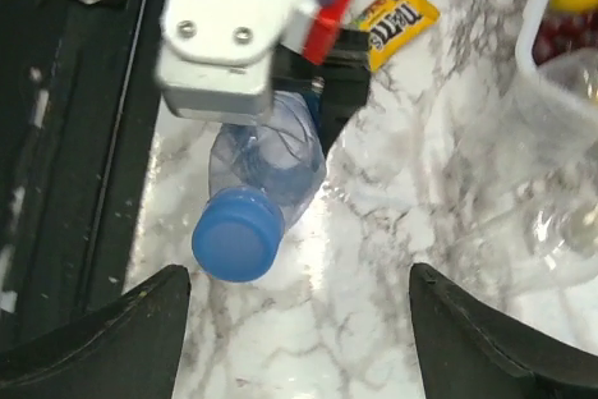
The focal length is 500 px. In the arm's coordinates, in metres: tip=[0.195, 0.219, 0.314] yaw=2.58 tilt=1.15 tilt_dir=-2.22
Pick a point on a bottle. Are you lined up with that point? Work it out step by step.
Bottle: pixel (267, 166)
Spot straight below the gripper: (243, 325)
Error right in the image ≈ -0.003 m
Error up in the image ≈ 0.059 m
Image right, in the arm's axes = (cos(yaw), sin(yaw)) = (cos(2.58), sin(2.58)) = (-0.846, 0.533)
Image up, in the arm's axes = (-sin(yaw), cos(yaw)) = (-0.533, -0.846)
Move = error right × image right + error up × image up = -0.003 × (-0.846, 0.533) + 0.059 × (-0.533, -0.846) = (-0.029, -0.052) m
Goal = tip + move = (0.195, 0.219) + (-0.029, -0.052) = (0.166, 0.167) m
Length of the move = √((-0.029)² + (-0.052)²) = 0.060 m
Lined up (within 0.02 m)? 0.060 ≥ 0.02, so no
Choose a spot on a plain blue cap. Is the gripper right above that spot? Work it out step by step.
Plain blue cap: pixel (239, 230)
Spot straight below the gripper: (243, 325)
Error right in the image ≈ -0.016 m
Error up in the image ≈ 0.022 m
Image right, in the arm's axes = (cos(yaw), sin(yaw)) = (cos(2.58), sin(2.58)) = (-0.846, 0.533)
Image up, in the arm's axes = (-sin(yaw), cos(yaw)) = (-0.533, -0.846)
Move = error right × image right + error up × image up = -0.016 × (-0.846, 0.533) + 0.022 × (-0.533, -0.846) = (0.002, -0.027) m
Goal = tip + move = (0.195, 0.219) + (0.002, -0.027) = (0.197, 0.192) m
Length of the move = √(0.002² + (-0.027)²) = 0.027 m
Lined up (within 0.02 m)? 0.027 ≥ 0.02, so no
